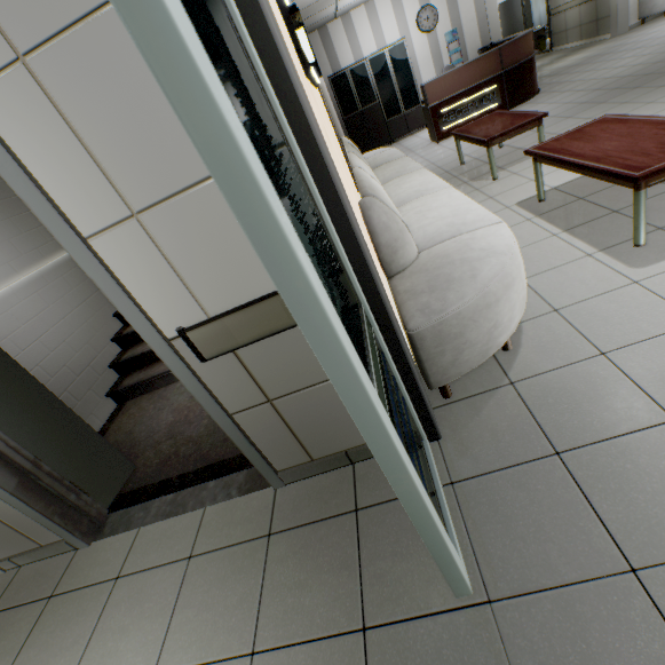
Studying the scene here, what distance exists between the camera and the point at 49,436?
98.3 inches

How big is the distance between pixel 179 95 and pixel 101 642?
251 centimetres

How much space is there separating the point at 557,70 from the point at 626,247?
9.94 metres

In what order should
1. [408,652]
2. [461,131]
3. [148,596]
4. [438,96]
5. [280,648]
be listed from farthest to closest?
[438,96], [461,131], [148,596], [280,648], [408,652]

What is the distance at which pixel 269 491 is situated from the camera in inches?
86.5

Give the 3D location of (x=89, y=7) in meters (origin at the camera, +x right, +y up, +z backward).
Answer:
(-0.68, 0.92, -1.07)

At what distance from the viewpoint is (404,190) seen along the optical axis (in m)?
3.80

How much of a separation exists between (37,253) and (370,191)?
11.8 ft

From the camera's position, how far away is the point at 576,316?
2261mm

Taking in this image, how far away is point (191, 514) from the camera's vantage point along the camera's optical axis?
7.61 ft

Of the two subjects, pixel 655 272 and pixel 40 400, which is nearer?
pixel 655 272

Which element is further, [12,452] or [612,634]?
[12,452]

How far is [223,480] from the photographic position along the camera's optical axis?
2.44 metres

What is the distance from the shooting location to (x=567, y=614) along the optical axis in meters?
1.20

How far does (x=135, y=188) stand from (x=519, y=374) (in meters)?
2.08

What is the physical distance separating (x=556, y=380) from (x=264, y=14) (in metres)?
2.04

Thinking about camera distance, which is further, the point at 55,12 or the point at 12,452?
the point at 12,452

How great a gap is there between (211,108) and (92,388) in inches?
164

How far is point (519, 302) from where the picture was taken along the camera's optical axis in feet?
6.89

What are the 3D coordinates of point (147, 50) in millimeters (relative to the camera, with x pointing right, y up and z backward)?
(-250, 382, -511)

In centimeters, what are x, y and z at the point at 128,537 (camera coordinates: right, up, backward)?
(-130, -132, -240)

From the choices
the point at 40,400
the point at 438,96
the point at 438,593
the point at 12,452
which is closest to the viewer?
the point at 438,593

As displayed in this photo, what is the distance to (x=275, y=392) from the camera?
1828 millimetres
